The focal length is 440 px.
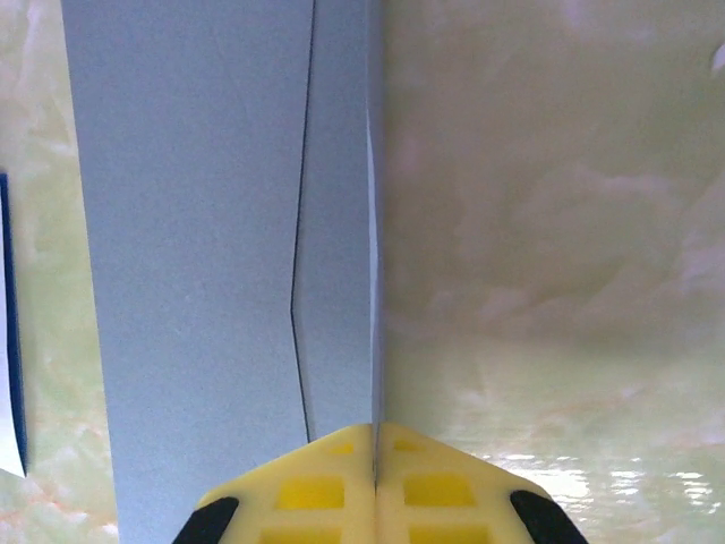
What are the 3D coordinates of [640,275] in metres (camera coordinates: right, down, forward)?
(0.066, 0.001, 0.105)

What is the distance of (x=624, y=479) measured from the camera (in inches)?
4.43

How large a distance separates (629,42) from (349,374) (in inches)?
4.30

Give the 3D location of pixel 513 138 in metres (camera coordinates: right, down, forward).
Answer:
(0.037, -0.033, 0.109)

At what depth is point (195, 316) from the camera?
145 millimetres

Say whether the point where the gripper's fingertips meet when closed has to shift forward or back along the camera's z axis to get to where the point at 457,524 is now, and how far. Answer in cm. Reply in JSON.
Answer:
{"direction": "back", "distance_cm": 3.5}

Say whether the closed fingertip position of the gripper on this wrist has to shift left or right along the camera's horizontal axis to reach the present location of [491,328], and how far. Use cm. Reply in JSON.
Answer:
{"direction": "right", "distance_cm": 3.2}

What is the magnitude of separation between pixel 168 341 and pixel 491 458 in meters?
0.110

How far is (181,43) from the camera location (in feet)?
0.436

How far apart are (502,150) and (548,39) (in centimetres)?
2.7

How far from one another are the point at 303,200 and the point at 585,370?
0.089 metres

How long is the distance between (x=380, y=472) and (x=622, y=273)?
0.251 ft

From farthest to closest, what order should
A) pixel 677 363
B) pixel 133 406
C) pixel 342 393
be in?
pixel 133 406, pixel 342 393, pixel 677 363

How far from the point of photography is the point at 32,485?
0.609 ft

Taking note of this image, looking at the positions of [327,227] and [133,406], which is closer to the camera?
[327,227]

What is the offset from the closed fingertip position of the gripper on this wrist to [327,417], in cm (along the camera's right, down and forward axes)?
(-1.3, 0.8, 4.2)

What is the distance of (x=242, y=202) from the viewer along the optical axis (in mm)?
133

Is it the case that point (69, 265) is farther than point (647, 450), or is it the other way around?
point (69, 265)

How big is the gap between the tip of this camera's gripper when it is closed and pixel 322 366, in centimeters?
4.3

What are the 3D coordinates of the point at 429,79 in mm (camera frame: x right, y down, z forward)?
(17, -50, 113)

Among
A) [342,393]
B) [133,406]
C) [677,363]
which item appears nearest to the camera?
[677,363]

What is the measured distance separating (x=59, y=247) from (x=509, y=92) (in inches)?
6.35

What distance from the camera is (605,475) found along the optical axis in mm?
114

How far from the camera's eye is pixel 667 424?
10.8cm

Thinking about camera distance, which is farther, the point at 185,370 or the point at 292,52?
the point at 185,370

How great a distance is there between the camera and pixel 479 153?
0.368ft

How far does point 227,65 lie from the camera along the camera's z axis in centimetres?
12.9
